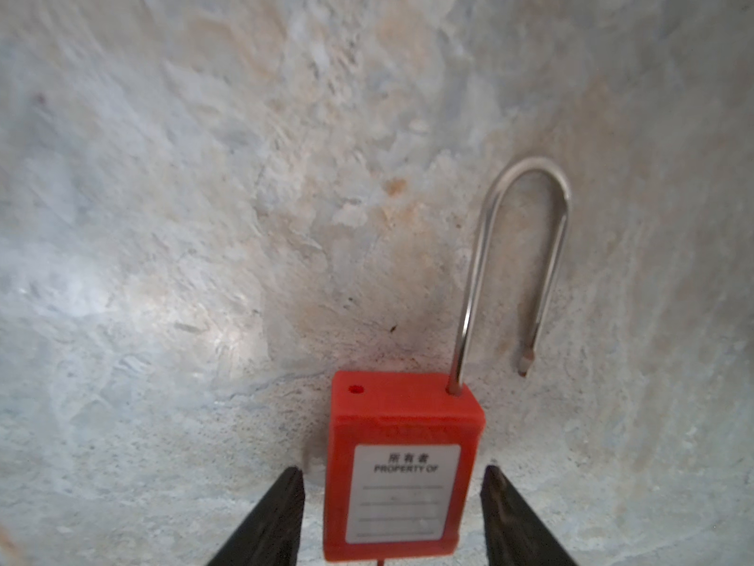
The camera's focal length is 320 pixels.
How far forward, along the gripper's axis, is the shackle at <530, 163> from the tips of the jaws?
about 0.026 meters

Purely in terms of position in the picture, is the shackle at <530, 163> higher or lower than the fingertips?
higher

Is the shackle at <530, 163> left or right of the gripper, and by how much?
right: 0.039 meters

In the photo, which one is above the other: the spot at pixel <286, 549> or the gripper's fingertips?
the gripper's fingertips

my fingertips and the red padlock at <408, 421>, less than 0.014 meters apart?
no

